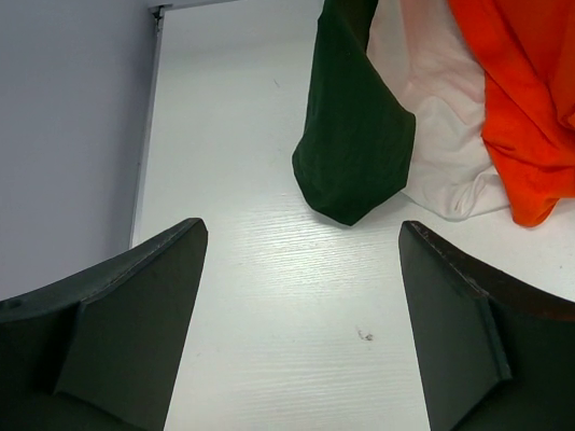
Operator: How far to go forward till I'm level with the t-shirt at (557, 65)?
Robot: 31.4 centimeters.
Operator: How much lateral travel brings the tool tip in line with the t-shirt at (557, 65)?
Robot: 27.4 centimeters to the right.
